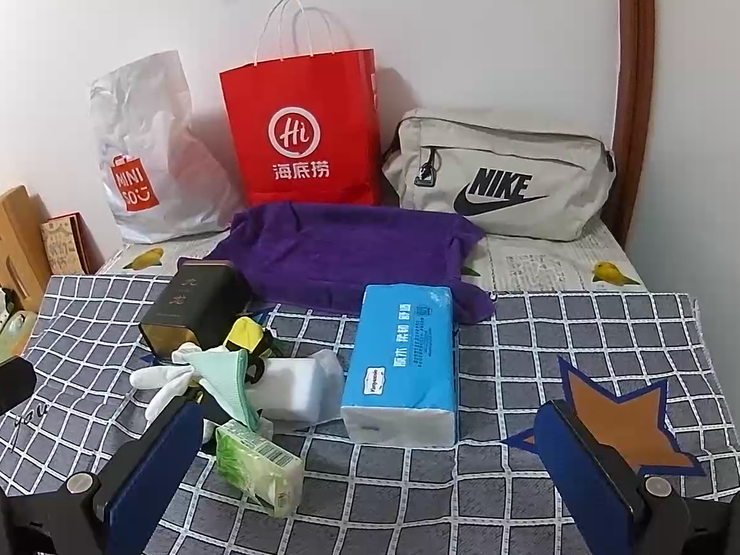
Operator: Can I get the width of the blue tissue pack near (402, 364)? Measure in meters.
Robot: Approximately 0.087 meters.
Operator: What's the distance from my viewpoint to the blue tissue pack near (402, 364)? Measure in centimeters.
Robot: Its depth is about 30.9 centimeters.
